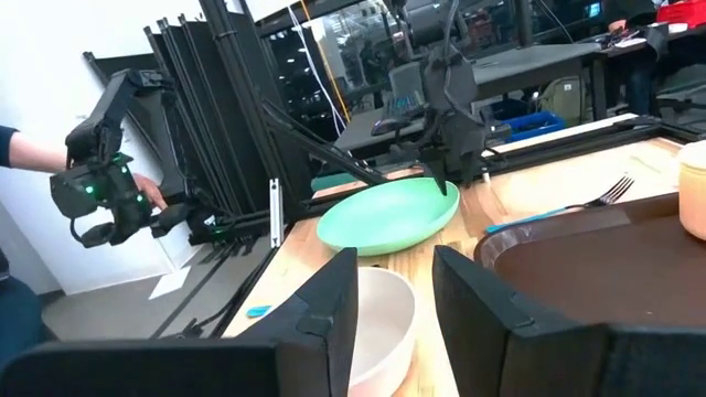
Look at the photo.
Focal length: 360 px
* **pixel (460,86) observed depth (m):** 0.462
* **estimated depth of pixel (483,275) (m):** 0.082
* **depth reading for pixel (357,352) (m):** 0.377
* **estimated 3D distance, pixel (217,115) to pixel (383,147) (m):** 2.388
